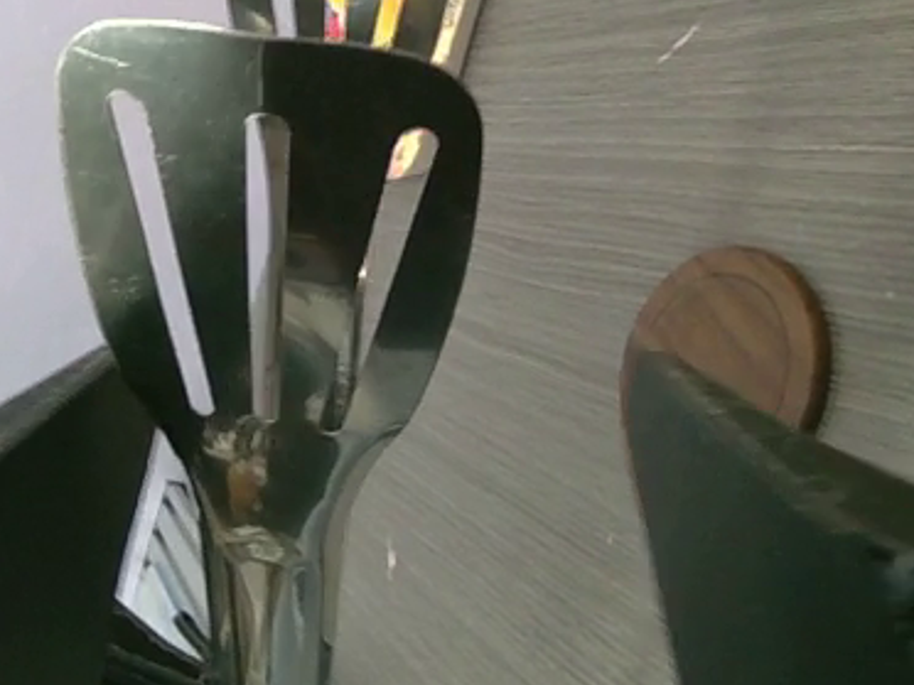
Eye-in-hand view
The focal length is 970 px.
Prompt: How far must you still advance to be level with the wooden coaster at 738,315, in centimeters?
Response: 11.3 cm.

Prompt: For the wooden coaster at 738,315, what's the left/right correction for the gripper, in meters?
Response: Right 0.116 m.

